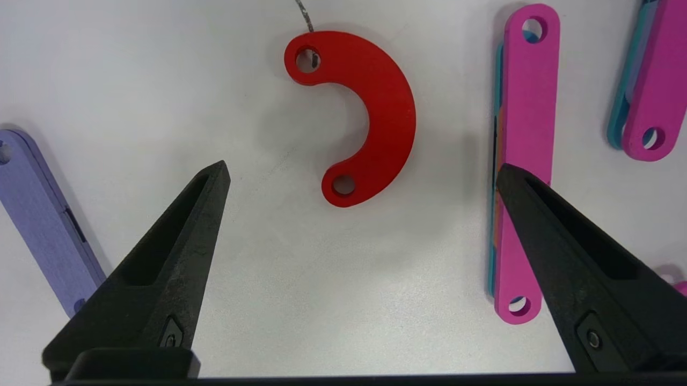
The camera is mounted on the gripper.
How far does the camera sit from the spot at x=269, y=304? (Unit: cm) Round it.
Its depth is about 16 cm.
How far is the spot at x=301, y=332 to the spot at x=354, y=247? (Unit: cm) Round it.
Approximately 5 cm.
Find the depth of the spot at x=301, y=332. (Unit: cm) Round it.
I'd say 16 cm.
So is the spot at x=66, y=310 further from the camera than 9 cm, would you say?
yes
